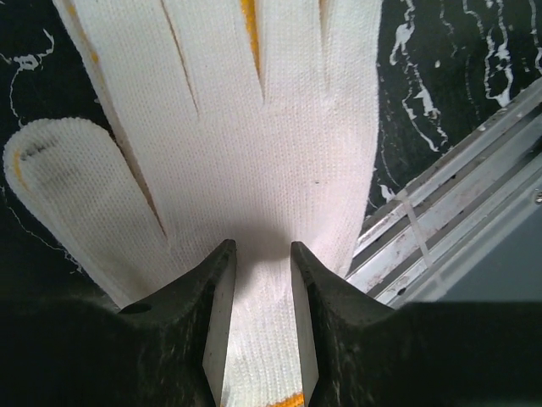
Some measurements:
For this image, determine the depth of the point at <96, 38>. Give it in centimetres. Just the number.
11.8
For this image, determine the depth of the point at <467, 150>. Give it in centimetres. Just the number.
21.4
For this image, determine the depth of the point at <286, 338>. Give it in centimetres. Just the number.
17.5
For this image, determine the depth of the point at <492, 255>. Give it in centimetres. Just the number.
25.3
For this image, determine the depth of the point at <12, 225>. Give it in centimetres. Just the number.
12.7
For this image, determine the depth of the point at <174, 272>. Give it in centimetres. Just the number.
14.3
